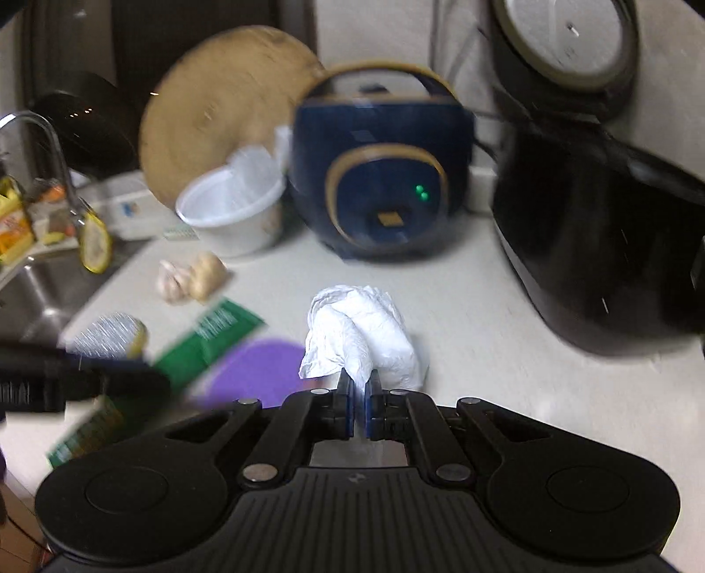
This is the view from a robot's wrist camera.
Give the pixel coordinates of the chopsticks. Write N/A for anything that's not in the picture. N/A
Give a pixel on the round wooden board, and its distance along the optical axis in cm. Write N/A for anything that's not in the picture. (220, 115), 44.3 centimetres
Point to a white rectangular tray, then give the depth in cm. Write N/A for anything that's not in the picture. N/A
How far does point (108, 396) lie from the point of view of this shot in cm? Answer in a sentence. It's about 10.4 centimetres away.
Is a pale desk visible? yep
